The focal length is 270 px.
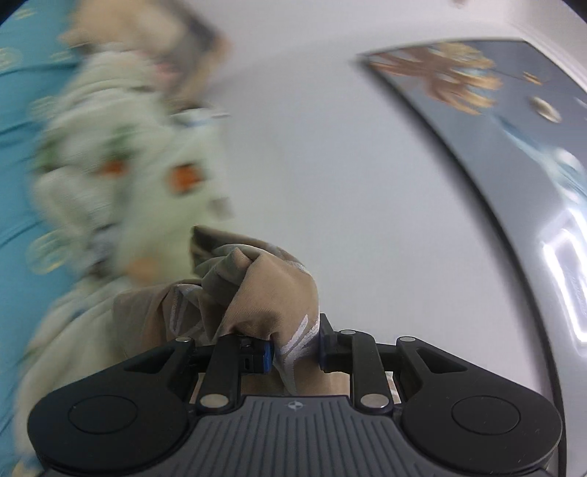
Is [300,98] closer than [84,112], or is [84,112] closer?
[84,112]

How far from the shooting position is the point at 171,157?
13.65 inches

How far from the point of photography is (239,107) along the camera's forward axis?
2.900 feet

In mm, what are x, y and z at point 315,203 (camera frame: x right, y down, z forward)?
(45, -121, 634)

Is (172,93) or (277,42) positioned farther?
(277,42)

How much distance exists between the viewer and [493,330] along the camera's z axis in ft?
1.363

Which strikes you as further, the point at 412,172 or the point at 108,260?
the point at 412,172

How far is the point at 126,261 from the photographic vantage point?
1.002 ft

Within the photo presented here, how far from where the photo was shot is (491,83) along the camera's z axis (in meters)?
0.579

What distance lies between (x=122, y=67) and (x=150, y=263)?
1.547ft

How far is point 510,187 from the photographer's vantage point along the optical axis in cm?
47.1

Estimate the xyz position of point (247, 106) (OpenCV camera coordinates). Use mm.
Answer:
(-174, -536, 871)

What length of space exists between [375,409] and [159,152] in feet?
1.343

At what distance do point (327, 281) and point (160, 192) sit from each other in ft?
1.189

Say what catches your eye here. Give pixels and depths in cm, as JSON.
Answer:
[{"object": "plain white wall", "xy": [330, 154], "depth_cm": 67.4}]

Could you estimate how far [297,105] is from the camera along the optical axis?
0.791 m

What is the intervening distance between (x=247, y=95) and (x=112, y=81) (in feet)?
2.096

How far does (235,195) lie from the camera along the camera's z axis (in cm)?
71.9
